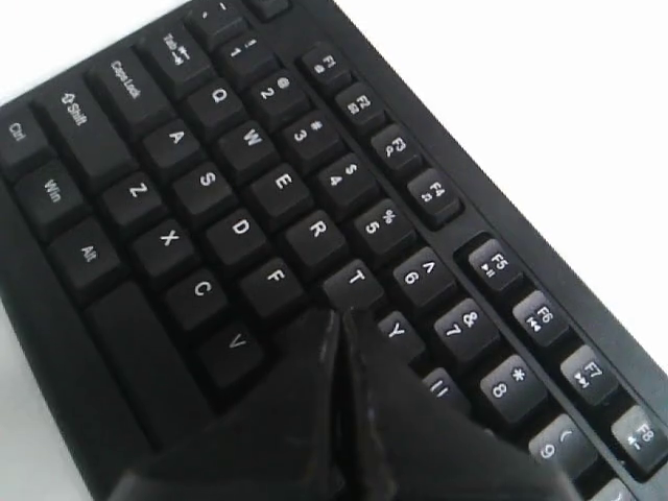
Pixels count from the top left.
How far is the keyboard at (231,172) from where the fingertips are, in millimeters? Digits only.
=> 73
